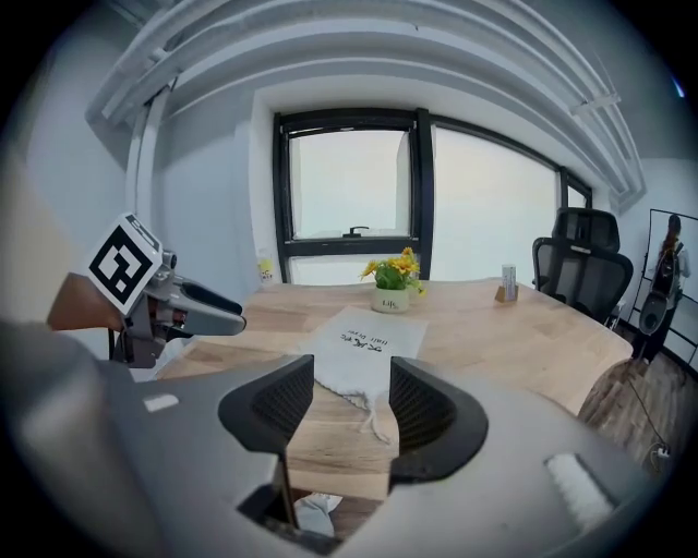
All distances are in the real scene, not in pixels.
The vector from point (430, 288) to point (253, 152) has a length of 1.059 m.
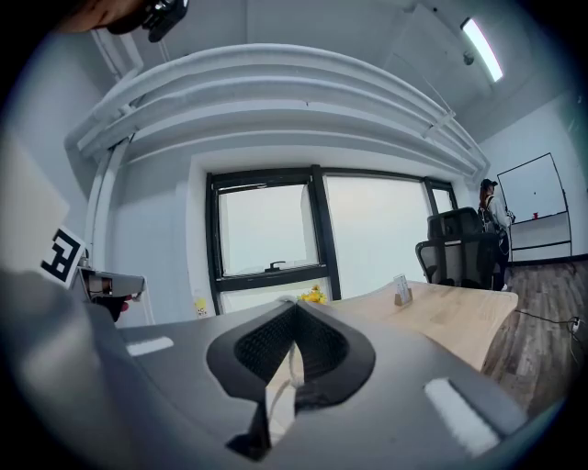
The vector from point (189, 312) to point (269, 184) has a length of 1.037 m.
